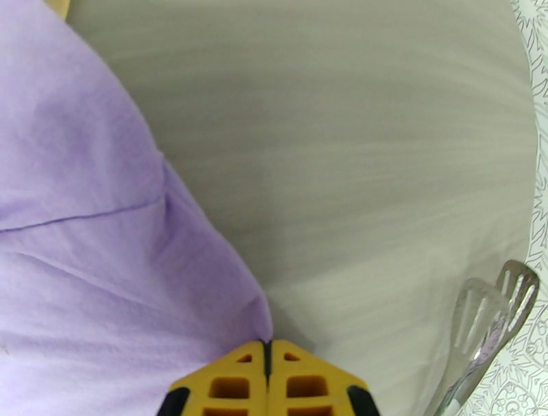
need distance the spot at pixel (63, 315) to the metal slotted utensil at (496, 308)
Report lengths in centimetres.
around 20.9 cm
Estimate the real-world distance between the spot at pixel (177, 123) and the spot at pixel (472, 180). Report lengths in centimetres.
around 14.6 cm
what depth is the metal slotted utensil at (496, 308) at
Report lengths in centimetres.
around 11.4 cm
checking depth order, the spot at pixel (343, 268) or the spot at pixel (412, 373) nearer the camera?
the spot at pixel (343, 268)
